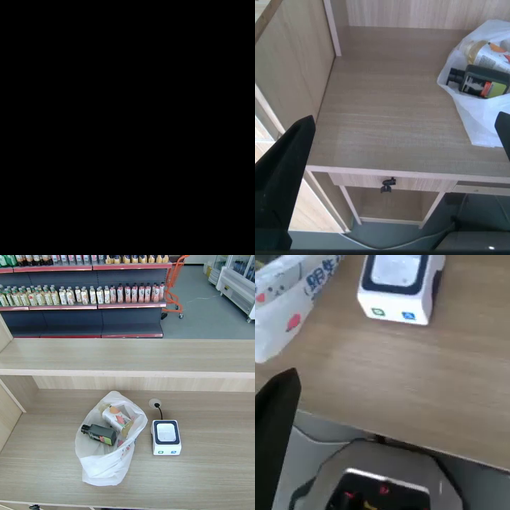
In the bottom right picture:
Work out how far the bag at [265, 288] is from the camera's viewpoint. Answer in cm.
The bag at [265, 288] sits about 44.5cm away.
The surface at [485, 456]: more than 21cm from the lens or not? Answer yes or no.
yes
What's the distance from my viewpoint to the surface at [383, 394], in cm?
Depth: 44.9cm.
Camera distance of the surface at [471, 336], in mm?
Estimated at 439mm.
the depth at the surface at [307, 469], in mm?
It's 1204mm away.
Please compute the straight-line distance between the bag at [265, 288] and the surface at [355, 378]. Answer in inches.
The distance is about 6.4in.
